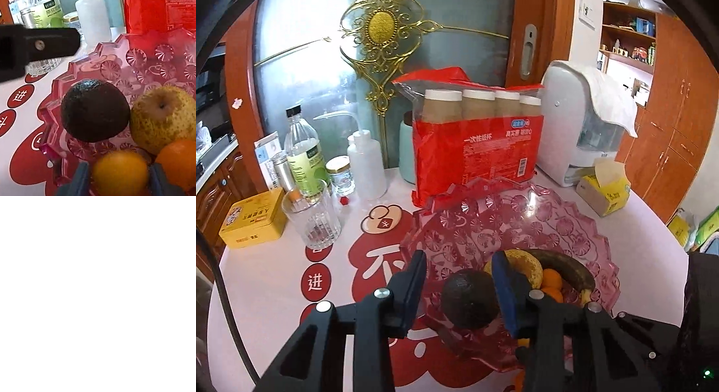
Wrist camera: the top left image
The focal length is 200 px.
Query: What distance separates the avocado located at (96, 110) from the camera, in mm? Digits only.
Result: 154
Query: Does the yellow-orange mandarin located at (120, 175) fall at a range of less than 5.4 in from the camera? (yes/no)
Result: Yes.
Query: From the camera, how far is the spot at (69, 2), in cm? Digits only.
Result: 45.9
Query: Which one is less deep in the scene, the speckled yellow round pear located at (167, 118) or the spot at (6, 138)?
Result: speckled yellow round pear located at (167, 118)
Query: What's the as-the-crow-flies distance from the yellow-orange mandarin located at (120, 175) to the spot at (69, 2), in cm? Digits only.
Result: 46.6
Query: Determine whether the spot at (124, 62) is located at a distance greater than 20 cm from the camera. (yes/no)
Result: Yes.
